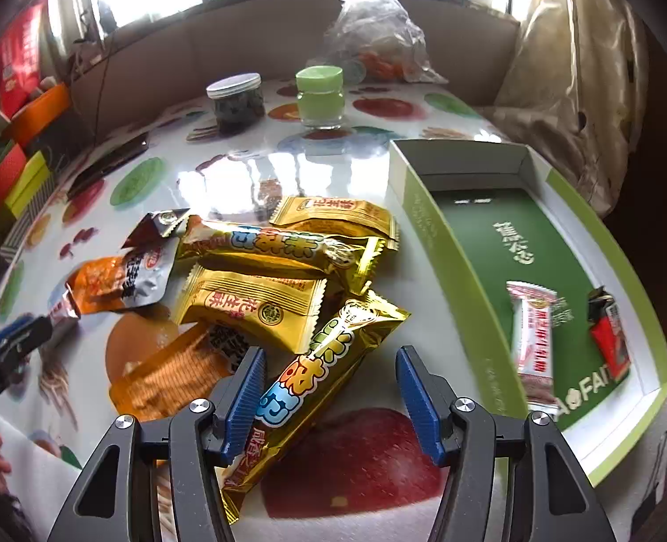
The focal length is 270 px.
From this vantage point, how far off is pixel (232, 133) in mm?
286 mm
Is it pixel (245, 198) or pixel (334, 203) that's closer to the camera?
pixel (334, 203)
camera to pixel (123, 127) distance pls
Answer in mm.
411 mm
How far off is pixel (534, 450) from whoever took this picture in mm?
47 mm
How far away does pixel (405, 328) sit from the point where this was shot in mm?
137 mm
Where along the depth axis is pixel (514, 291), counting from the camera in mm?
129 mm
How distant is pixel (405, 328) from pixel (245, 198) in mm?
155 mm
